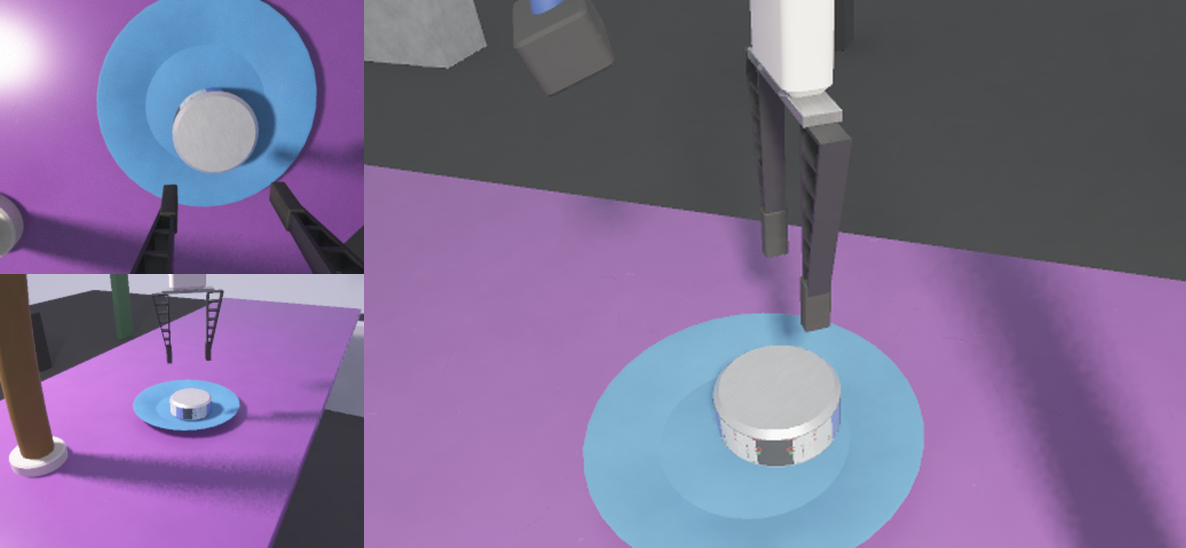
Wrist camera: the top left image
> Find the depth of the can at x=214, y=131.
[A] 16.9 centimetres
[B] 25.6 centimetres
B
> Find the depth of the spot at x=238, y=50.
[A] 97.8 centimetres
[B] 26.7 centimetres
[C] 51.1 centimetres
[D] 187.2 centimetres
B
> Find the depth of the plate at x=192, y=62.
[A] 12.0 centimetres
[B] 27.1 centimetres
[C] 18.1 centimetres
B
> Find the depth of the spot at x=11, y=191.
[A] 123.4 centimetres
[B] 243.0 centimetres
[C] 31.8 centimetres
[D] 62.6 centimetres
C
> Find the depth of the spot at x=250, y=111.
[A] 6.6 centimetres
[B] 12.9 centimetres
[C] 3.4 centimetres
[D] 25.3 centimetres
D
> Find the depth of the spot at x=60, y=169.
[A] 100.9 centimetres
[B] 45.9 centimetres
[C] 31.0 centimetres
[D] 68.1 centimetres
C
